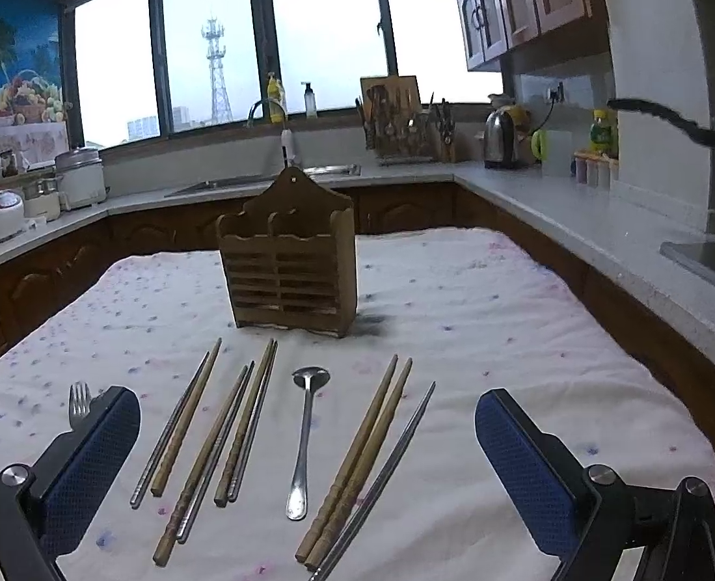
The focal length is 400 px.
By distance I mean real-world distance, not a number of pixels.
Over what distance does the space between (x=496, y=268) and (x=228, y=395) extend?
41.0 centimetres

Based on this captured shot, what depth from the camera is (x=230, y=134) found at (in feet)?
5.773

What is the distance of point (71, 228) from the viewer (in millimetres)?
1128

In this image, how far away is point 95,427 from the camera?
7.5cm

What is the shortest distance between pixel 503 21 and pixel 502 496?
58.74 inches

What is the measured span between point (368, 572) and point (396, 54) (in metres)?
2.015

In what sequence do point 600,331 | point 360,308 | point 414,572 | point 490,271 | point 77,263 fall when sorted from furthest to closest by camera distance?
point 77,263, point 490,271, point 360,308, point 600,331, point 414,572

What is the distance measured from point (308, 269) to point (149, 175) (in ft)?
5.984

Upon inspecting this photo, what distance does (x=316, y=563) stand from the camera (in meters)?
0.177

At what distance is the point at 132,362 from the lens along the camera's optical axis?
0.379m

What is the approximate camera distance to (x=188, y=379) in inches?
13.85

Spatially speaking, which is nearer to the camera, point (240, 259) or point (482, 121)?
point (240, 259)

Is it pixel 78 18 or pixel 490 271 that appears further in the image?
pixel 78 18

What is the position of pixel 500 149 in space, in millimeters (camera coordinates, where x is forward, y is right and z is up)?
(1312, 528, 495)

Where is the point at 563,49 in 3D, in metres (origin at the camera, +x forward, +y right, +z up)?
(1.027, 0.720, 0.776)

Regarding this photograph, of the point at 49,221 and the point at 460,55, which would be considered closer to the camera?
the point at 49,221

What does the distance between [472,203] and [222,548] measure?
1.079 meters

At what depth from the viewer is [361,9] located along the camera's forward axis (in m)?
1.621

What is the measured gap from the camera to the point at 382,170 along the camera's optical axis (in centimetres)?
148.1

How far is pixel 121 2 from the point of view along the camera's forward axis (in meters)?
1.531

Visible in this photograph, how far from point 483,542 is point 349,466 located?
4.10 inches

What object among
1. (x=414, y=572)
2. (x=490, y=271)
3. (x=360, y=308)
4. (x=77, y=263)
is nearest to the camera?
(x=414, y=572)

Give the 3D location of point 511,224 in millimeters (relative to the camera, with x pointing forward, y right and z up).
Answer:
(804, 333, 135)
